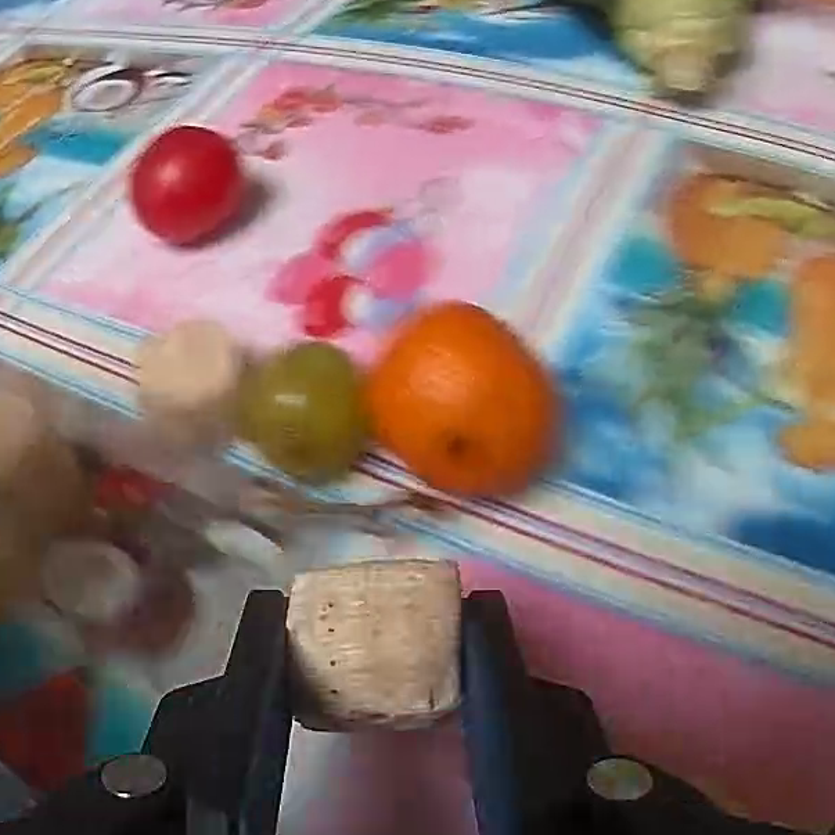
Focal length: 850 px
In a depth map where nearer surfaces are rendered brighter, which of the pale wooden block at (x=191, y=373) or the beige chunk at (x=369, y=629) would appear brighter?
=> The beige chunk
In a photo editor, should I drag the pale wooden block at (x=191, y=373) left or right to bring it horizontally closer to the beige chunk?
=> Right
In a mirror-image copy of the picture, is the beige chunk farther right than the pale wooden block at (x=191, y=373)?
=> No
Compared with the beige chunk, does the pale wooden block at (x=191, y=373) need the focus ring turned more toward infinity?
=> Yes
